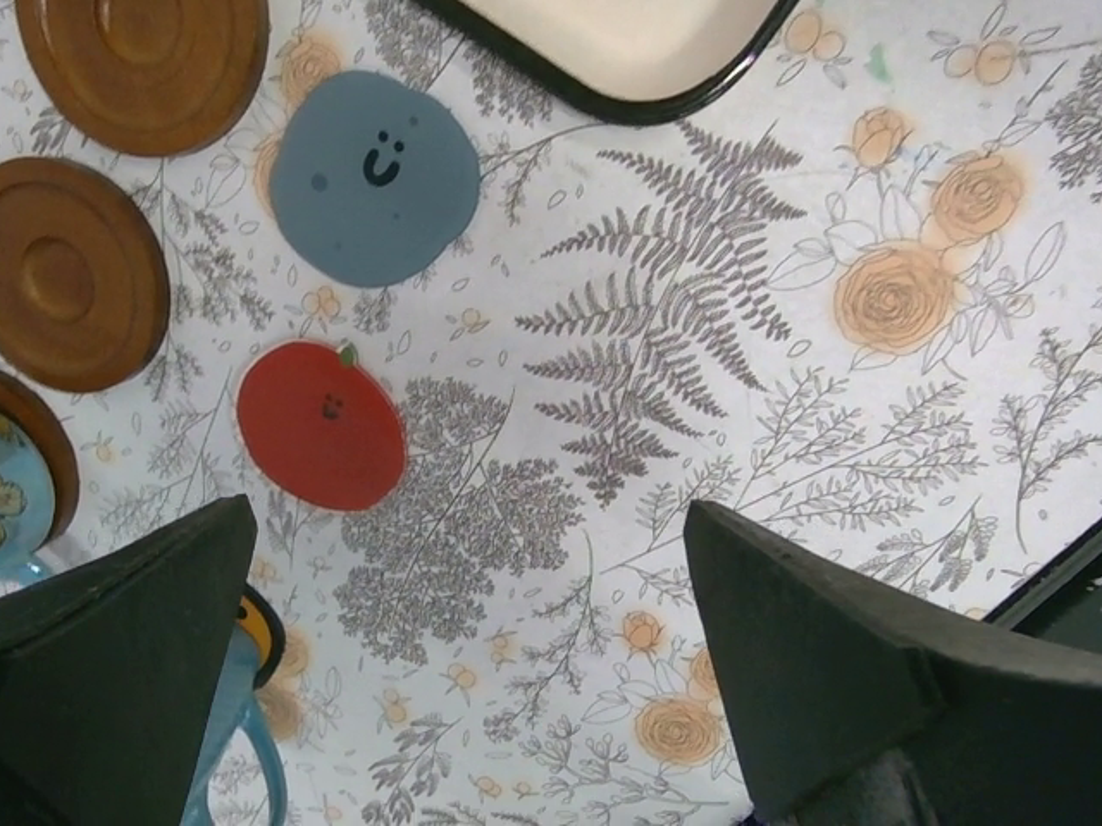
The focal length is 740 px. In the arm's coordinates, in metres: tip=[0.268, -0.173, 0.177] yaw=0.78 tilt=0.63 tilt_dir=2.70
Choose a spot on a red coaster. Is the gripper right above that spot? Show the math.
Red coaster: pixel (314, 408)
Spot straight below the gripper: (568, 354)
Offset right in the picture ≈ -0.117 m
Offset up in the picture ≈ -0.031 m
Picture right, in the arm's axes = (cos(yaw), sin(yaw)) = (cos(0.78), sin(0.78)) = (0.711, 0.703)
Picture up, in the arm's axes = (-sin(yaw), cos(yaw)) = (-0.703, 0.711)
Move = offset right * picture right + offset up * picture up = -0.117 * (0.711, 0.703) + (-0.031) * (-0.703, 0.711) = (-0.061, -0.104) m
New position = tip + move = (0.268, -0.173) + (-0.061, -0.104) = (0.207, -0.277) m
Length of the move = sqrt((-0.061)^2 + (-0.104)^2) = 0.121 m
Lined up (within 0.02 m)? 0.121 >= 0.02, so no
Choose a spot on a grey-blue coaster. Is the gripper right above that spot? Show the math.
Grey-blue coaster: pixel (374, 176)
Spot straight below the gripper: (568, 354)
Offset right in the picture ≈ -0.081 m
Offset up in the picture ≈ 0.070 m
Picture right, in the arm's axes = (cos(yaw), sin(yaw)) = (cos(0.78), sin(0.78)) = (0.711, 0.703)
Picture up, in the arm's axes = (-sin(yaw), cos(yaw)) = (-0.703, 0.711)
Move = offset right * picture right + offset up * picture up = -0.081 * (0.711, 0.703) + 0.070 * (-0.703, 0.711) = (-0.107, -0.007) m
New position = tip + move = (0.268, -0.173) + (-0.107, -0.007) = (0.161, -0.180) m
Length of the move = sqrt((-0.107)^2 + (-0.007)^2) = 0.107 m
Lined up (within 0.02 m)? 0.107 >= 0.02, so no
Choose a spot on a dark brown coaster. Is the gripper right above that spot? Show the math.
Dark brown coaster: pixel (61, 257)
Spot straight below the gripper: (568, 354)
Offset right in the picture ≈ -0.236 m
Offset up in the picture ≈ 0.035 m
Picture right, in the arm's axes = (cos(yaw), sin(yaw)) = (cos(0.78), sin(0.78)) = (0.711, 0.703)
Picture up, in the arm's axes = (-sin(yaw), cos(yaw)) = (-0.703, 0.711)
Move = offset right * picture right + offset up * picture up = -0.236 * (0.711, 0.703) + 0.035 * (-0.703, 0.711) = (-0.192, -0.141) m
New position = tip + move = (0.268, -0.173) + (-0.192, -0.141) = (0.076, -0.314) m
Length of the move = sqrt((-0.192)^2 + (-0.141)^2) = 0.238 m
Lined up (within 0.02 m)? 0.238 >= 0.02, so no
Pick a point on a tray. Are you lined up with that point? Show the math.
Tray: pixel (637, 59)
Spot straight below the gripper: (568, 354)
Offset right in the picture ≈ 0.021 m
Offset up in the picture ≈ 0.110 m
Picture right, in the arm's axes = (cos(yaw), sin(yaw)) = (cos(0.78), sin(0.78)) = (0.711, 0.703)
Picture up, in the arm's axes = (-sin(yaw), cos(yaw)) = (-0.703, 0.711)
Move = offset right * picture right + offset up * picture up = 0.021 * (0.711, 0.703) + 0.110 * (-0.703, 0.711) = (-0.062, 0.093) m
New position = tip + move = (0.268, -0.173) + (-0.062, 0.093) = (0.206, -0.080) m
Length of the move = sqrt((-0.062)^2 + 0.093^2) = 0.112 m
Lined up (within 0.02 m)? 0.112 >= 0.02, so no
